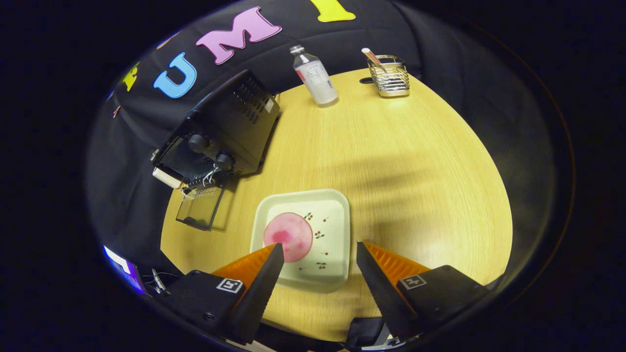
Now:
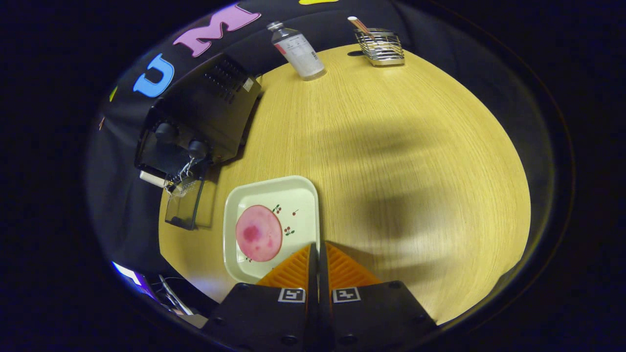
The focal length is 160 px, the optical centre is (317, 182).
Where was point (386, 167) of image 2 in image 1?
[378, 192]
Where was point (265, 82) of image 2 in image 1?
[283, 102]
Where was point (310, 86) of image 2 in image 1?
[324, 113]
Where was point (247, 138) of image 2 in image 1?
[265, 155]
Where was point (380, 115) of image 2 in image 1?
[379, 148]
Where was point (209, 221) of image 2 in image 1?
[223, 224]
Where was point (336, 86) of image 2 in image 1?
[346, 117]
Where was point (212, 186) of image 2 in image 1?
[230, 194]
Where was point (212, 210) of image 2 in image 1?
[227, 215]
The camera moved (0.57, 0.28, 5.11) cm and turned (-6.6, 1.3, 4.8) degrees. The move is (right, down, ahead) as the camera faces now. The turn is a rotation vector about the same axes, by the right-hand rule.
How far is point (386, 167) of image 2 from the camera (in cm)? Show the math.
Match in image 1: (378, 192)
Lens distortion: small
With the camera's turn undone = (378, 192) rotated by (6.6, -1.3, -4.8) degrees = (374, 169)
Shift in x = 374 − 386 = -12 px
Pixels from centre = 374 − 317 = 57 px
Depth = (focal length × move right − pixels from centre × move ahead) ÷ shift = (160 × 0.57 − 57 × 5.11) ÷ (-12) = (91.2 − 291.27) ÷ (-12) = -200.07 ÷ (-12) = 16.7 cm
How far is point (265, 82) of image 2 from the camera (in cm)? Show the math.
Match in image 1: (283, 102)
Lens distortion: too large to triangulate
Estimated depth ≈ 37.9 cm
